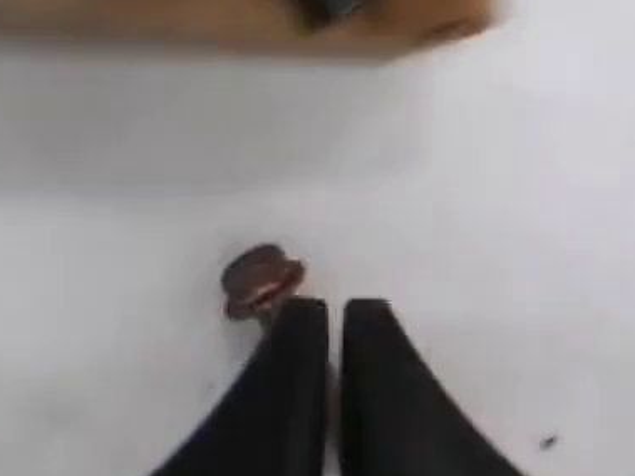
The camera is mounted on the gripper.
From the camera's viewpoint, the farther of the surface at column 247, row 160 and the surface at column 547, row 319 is the surface at column 547, row 319.
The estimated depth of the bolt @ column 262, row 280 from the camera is 0.196 m.
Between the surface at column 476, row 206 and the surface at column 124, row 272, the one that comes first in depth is the surface at column 124, row 272.
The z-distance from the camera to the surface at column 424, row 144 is 0.232 m.
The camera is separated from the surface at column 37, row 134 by 0.188 m.
